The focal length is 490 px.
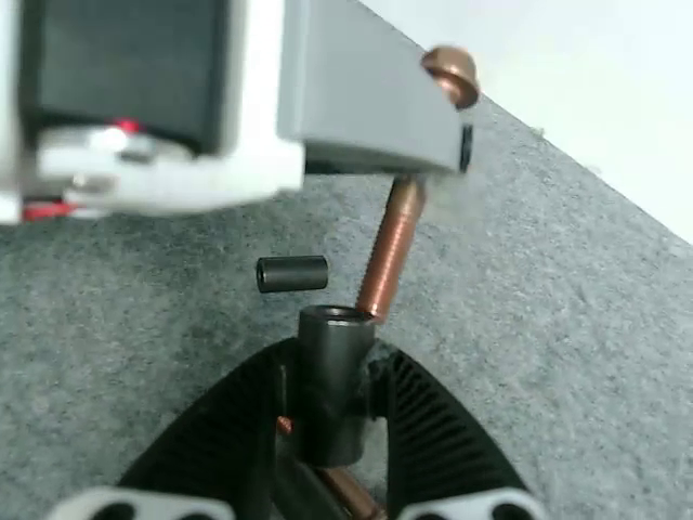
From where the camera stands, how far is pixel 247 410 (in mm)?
98

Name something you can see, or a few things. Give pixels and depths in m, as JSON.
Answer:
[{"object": "matt black cylindrical sleeve", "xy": [334, 379], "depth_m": 0.115}]

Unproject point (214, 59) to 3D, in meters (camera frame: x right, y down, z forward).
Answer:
(-0.020, -0.028, 0.067)

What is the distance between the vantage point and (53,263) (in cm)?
21.7

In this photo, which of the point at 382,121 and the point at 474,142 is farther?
the point at 474,142

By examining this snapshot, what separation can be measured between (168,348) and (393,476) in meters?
0.148

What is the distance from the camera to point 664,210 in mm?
408

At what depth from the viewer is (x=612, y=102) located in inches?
16.20

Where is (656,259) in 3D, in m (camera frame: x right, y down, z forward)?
(0.223, -0.001, 0.367)

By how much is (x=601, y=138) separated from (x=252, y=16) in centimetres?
42.8

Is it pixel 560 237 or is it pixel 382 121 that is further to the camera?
pixel 560 237

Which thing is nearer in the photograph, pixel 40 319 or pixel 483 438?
pixel 483 438

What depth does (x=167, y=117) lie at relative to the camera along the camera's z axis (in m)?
0.063

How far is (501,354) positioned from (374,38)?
0.210 metres

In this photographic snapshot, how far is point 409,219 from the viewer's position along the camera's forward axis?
0.120 metres

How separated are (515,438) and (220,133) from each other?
20.6 centimetres

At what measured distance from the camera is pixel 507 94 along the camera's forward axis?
474 millimetres

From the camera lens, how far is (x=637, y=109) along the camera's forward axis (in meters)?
0.401
